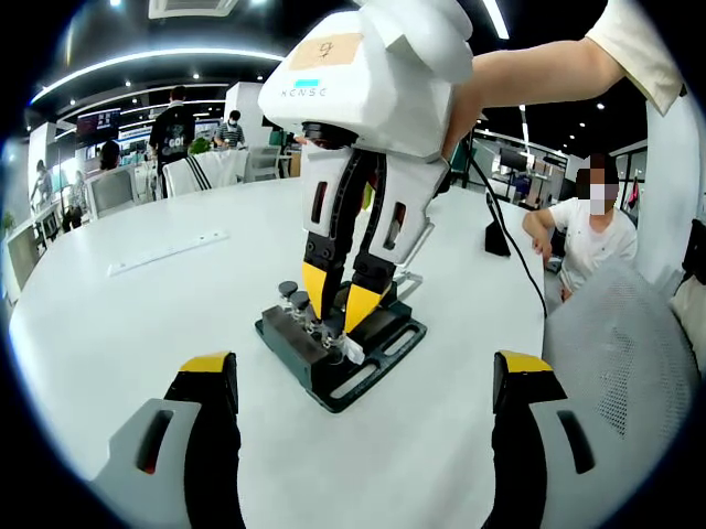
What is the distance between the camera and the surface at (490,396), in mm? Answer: 177 mm.
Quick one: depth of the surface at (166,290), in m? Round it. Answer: 0.26 m.
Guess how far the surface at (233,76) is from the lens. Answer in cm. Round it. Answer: 348 cm.
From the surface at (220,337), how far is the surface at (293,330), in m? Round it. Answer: 0.10 m.
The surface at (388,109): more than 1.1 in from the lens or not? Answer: Yep.
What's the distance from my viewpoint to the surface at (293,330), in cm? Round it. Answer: 19 cm.
